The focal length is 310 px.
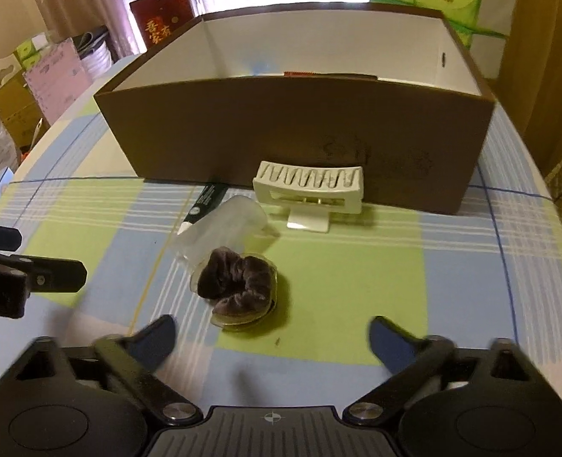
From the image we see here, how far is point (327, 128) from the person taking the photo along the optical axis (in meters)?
0.222

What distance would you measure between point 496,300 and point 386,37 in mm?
343

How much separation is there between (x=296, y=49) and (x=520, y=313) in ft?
1.375

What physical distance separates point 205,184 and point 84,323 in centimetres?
18.3

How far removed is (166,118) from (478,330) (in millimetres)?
303

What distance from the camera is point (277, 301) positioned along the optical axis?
0.750 ft

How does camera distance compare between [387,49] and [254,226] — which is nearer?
[254,226]

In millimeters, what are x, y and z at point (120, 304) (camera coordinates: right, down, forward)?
(-138, 64, 243)

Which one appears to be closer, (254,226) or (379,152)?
(379,152)

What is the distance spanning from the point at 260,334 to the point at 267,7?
406 mm

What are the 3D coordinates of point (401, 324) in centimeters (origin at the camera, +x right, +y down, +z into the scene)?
(8.5, 6.6, 20.4)

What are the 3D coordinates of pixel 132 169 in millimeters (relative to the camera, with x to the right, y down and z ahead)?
(-184, -76, 361)

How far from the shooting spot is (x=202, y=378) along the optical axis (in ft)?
0.647

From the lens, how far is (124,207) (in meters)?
0.322

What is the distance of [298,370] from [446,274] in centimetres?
13.3

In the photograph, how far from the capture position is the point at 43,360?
0.064 metres

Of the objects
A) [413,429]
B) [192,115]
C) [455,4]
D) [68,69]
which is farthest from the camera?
[68,69]

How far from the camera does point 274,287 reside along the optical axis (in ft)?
0.679

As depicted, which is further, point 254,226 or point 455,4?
point 455,4

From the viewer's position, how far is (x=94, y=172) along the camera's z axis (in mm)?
374

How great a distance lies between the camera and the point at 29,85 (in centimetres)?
81.3

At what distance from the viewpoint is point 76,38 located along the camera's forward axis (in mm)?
1170

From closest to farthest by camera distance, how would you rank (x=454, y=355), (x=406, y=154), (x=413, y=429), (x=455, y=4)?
1. (x=413, y=429)
2. (x=454, y=355)
3. (x=406, y=154)
4. (x=455, y=4)
